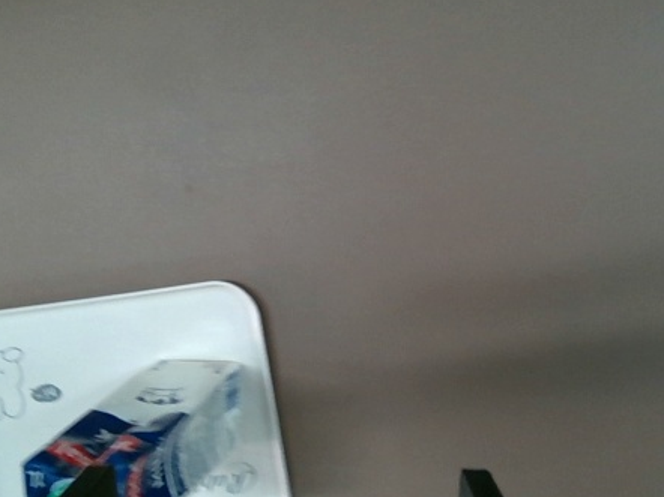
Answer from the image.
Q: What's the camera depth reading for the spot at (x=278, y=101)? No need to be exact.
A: ~0.46 m
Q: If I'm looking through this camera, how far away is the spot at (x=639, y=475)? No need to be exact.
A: ~0.45 m
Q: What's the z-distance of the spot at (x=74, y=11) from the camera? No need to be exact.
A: ~0.47 m
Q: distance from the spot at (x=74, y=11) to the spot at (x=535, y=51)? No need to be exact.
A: ~0.36 m
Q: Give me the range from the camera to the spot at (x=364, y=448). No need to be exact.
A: ~0.47 m
